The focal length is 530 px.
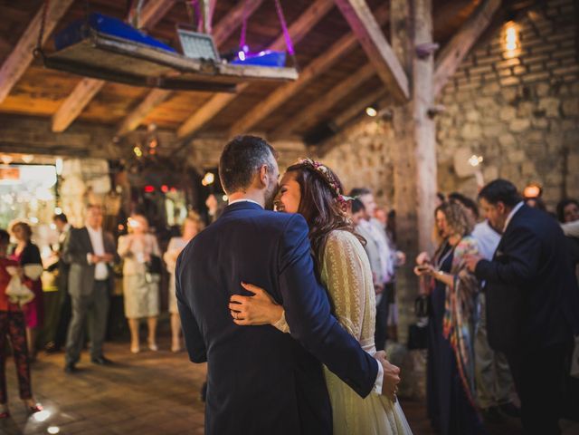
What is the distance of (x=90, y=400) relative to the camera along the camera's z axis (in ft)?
14.9

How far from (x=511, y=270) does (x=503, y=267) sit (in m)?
0.05

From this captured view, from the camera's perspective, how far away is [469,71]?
341 inches

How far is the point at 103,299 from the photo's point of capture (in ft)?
19.7

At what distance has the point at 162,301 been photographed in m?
8.16

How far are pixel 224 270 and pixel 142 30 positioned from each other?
3.84 m

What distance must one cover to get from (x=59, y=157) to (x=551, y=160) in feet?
23.3

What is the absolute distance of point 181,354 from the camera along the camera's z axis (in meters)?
6.18

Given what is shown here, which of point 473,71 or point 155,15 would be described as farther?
point 473,71

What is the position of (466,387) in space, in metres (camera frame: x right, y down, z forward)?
(1.08, 1.03, 3.25)

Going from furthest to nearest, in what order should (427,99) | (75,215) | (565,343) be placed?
(75,215), (427,99), (565,343)

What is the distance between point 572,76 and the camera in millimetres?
7680

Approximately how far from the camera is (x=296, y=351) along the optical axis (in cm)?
162

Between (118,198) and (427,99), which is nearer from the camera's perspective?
(427,99)

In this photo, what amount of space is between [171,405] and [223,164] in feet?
10.4

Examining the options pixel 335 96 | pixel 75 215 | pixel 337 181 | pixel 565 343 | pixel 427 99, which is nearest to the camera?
pixel 337 181

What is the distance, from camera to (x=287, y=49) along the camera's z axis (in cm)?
744

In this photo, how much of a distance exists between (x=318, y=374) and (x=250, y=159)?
71cm

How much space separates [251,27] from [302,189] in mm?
5649

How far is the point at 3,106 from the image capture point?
6.79m

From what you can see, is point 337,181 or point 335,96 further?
point 335,96

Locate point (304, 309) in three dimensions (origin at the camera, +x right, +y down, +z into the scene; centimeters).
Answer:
(4, 26, 152)

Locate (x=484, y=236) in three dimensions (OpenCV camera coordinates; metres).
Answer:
(1.52, 0.14, 4.15)
